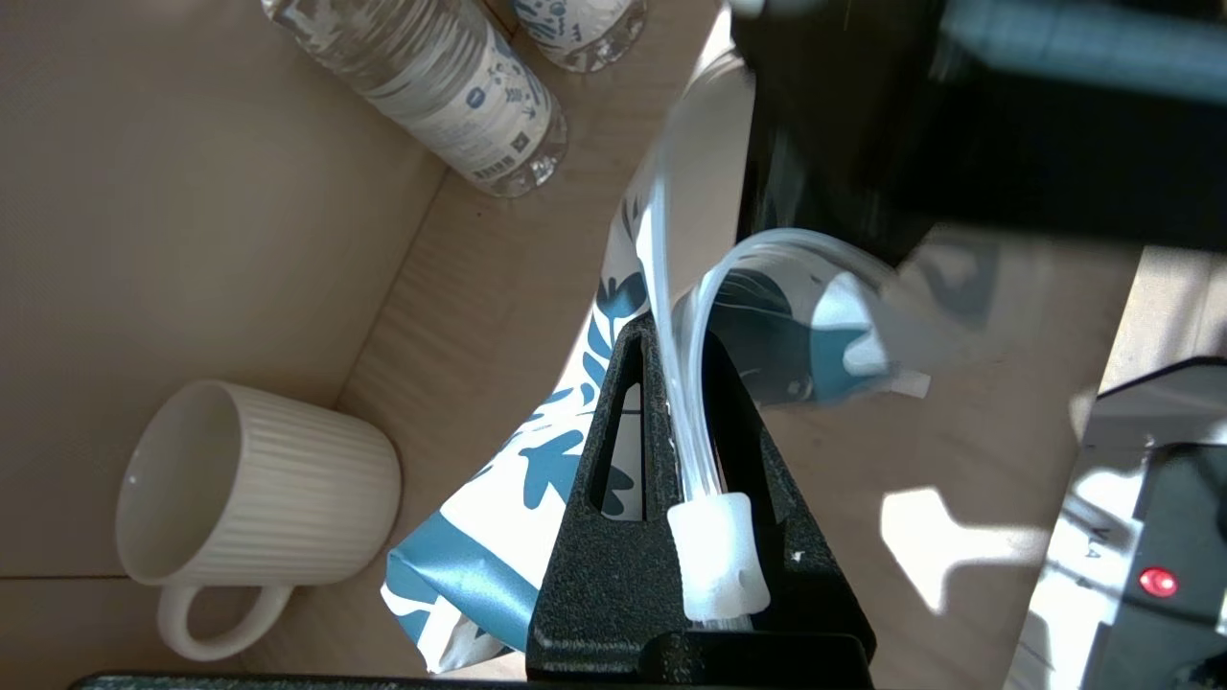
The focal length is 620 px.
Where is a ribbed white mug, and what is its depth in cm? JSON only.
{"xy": [262, 480], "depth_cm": 26.2}
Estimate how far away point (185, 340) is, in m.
0.300
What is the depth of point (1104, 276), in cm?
22.3
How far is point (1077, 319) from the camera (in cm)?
22.2
